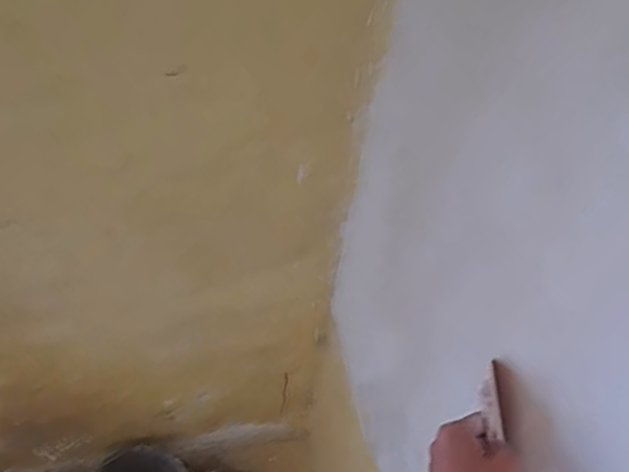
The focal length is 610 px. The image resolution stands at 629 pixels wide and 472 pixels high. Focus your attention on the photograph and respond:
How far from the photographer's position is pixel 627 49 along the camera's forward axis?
576mm

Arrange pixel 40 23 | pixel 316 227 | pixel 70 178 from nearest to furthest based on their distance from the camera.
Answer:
pixel 40 23 < pixel 70 178 < pixel 316 227

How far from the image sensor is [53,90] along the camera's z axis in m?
0.743

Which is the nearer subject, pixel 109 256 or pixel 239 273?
pixel 109 256

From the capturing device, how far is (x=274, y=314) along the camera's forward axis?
1210mm

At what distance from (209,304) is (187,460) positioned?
0.608 metres

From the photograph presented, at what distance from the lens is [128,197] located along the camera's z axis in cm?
91.0

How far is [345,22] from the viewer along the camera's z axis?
2.954 ft

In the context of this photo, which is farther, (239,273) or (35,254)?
(239,273)

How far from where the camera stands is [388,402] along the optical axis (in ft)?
3.264

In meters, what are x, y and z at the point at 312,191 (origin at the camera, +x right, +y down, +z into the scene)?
(-0.003, -0.073, 1.024)

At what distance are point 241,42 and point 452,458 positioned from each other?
1.975 feet

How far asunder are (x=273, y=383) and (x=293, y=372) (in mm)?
57

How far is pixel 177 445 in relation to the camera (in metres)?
1.476

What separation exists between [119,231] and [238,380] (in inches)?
21.41

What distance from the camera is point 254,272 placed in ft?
3.589

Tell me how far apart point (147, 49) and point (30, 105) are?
0.154 metres

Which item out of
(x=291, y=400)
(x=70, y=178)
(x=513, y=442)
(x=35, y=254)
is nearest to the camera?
(x=513, y=442)

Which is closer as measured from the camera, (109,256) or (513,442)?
(513,442)

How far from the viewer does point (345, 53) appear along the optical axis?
926mm

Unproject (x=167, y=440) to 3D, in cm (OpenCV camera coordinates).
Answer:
(-36.0, 49.9, 146.1)

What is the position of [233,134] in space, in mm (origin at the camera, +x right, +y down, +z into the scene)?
(-119, -148, 914)

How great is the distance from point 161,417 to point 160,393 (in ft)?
0.304
